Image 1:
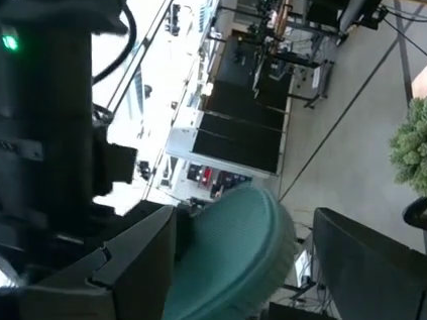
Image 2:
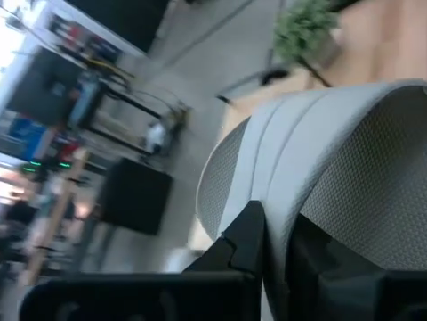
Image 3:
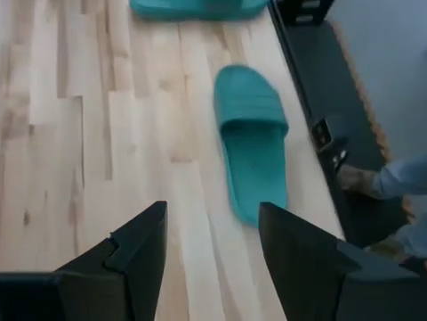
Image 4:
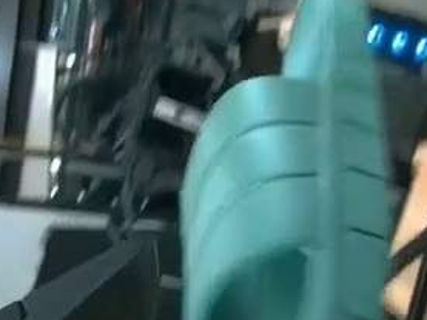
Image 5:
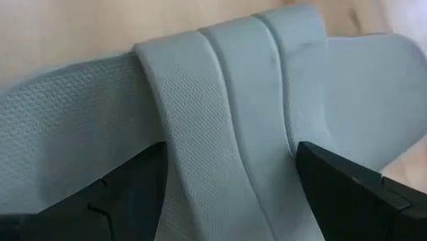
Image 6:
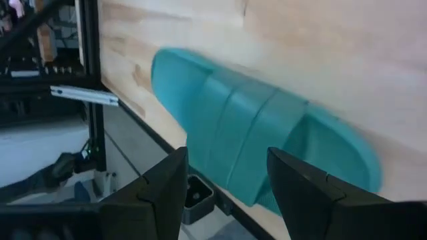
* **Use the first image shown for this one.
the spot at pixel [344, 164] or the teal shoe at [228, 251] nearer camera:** teal shoe at [228, 251]
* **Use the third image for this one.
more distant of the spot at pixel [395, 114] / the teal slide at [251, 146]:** spot at pixel [395, 114]
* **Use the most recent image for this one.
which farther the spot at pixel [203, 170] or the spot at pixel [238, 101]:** spot at pixel [203, 170]
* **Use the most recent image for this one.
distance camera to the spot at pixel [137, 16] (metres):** 0.4
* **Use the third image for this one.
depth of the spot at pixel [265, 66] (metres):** 0.5
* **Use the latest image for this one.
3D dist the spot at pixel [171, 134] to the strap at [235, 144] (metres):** 0.2
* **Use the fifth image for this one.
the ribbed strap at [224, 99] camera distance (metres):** 0.1
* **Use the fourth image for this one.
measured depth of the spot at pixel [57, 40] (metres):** 4.7
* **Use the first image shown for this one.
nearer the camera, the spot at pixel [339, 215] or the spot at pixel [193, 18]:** spot at pixel [339, 215]
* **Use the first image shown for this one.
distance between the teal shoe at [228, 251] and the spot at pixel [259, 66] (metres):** 4.5
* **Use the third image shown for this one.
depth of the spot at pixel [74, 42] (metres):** 0.5
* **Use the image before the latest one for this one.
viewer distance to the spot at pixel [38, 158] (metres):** 0.1
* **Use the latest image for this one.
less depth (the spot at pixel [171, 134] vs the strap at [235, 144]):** strap at [235, 144]
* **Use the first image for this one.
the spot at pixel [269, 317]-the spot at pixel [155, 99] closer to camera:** spot at pixel [269, 317]
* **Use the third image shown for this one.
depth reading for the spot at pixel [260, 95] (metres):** 0.4
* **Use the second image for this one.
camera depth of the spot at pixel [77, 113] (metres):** 3.0
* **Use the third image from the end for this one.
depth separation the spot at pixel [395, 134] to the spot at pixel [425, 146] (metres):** 0.2
